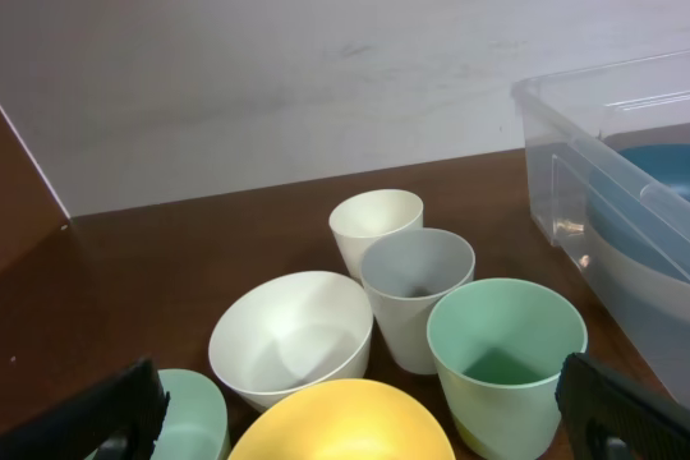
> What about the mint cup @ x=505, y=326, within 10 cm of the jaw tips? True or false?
False.
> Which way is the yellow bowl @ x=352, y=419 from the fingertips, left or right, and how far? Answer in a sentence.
Lining my fingers up with the yellow bowl @ x=352, y=419 takes a sideways move of 0.8 cm to the left.
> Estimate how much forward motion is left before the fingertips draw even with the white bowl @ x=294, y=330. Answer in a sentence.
Ignoring sideways offset, the white bowl @ x=294, y=330 is ahead of the fingertips along the gripper's pointing direction by 21.2 cm.
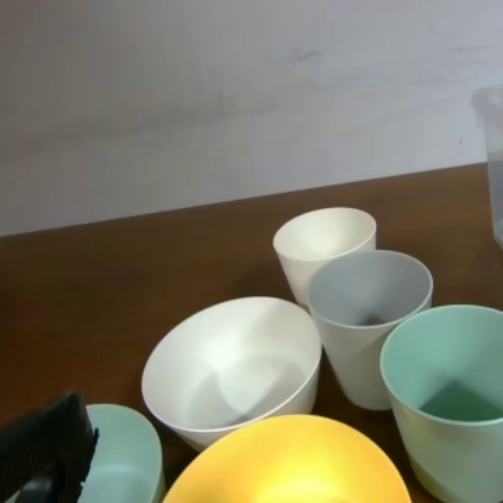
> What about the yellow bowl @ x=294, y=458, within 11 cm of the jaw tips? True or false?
False.
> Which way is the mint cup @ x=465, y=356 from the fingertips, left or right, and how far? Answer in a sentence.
Lining my fingers up with the mint cup @ x=465, y=356 takes a sideways move of 8.6 cm to the right.
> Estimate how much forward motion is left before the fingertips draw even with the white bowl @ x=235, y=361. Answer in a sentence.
Ignoring sideways offset, the white bowl @ x=235, y=361 is ahead of the fingertips along the gripper's pointing direction by 21.2 cm.
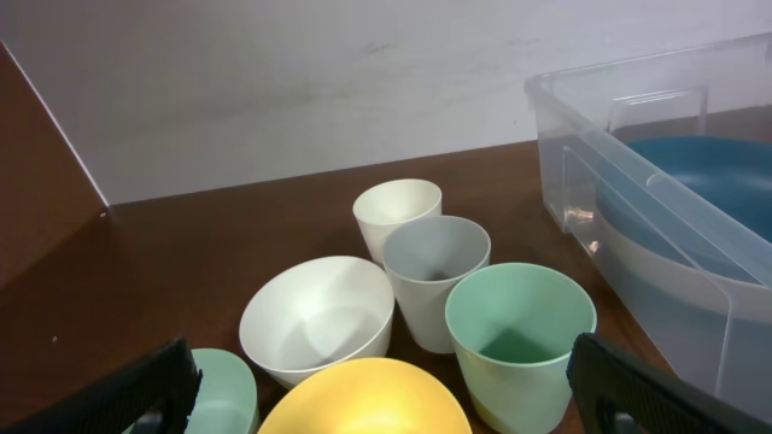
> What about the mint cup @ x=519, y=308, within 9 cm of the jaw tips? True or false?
False.
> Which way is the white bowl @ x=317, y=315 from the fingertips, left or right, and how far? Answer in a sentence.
Lining my fingers up with the white bowl @ x=317, y=315 takes a sideways move of 6.3 cm to the left.
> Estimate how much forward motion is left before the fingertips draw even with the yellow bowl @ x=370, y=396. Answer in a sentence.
Ignoring sideways offset, the yellow bowl @ x=370, y=396 is ahead of the fingertips along the gripper's pointing direction by 10.0 cm.
